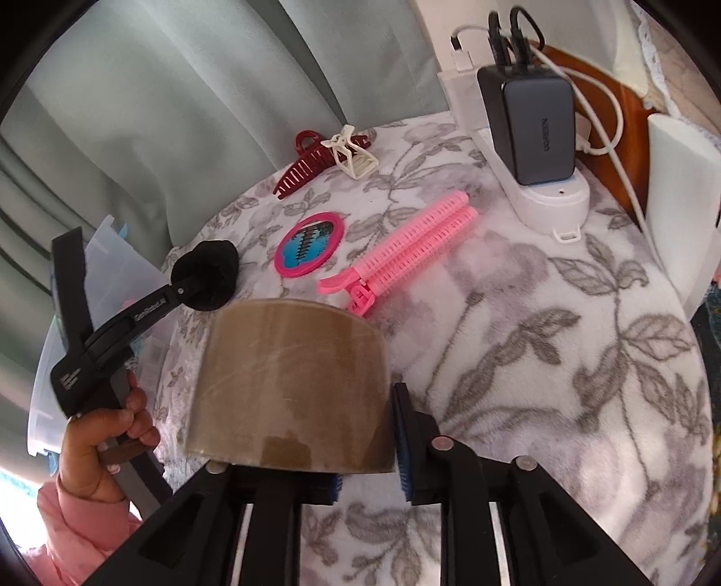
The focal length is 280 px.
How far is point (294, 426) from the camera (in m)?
0.072
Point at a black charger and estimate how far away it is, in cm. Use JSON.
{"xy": [541, 147], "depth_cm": 10.2}
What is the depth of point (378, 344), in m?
0.105
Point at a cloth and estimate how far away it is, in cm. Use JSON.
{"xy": [562, 354], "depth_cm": 10.7}
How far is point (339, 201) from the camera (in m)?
0.247
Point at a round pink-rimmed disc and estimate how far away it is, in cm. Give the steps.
Pixel: (314, 239)
Opposite edges: (279, 274), (338, 215)
Apparent size = √((338 − 279)² + (274 − 215)²) = 83 px
Actual size ≈ 7.2 cm
Depth = focal length × actual size / apparent size = 280 × 7.2 / 83 = 24.3 cm
